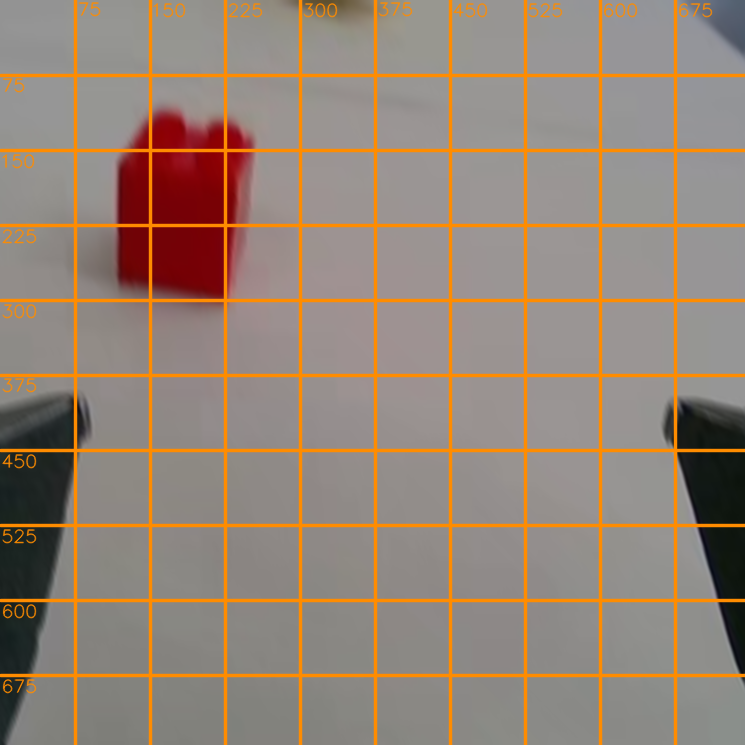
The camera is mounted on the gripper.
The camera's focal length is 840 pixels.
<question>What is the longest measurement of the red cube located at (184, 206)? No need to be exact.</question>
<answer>0.05 m</answer>
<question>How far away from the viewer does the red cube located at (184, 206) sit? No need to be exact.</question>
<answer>0.22 m</answer>
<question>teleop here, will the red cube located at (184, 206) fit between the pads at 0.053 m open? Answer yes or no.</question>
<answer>Yes</answer>
